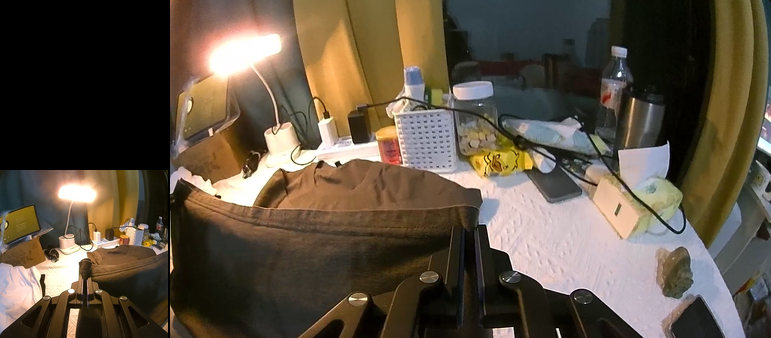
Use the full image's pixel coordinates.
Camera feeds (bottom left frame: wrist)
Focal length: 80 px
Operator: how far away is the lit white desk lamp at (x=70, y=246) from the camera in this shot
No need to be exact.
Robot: about 43 cm
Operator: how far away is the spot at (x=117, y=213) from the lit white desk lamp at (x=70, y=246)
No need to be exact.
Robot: about 36 cm
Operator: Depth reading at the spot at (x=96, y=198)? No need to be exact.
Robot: about 32 cm
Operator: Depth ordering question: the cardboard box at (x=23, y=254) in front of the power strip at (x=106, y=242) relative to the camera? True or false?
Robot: true
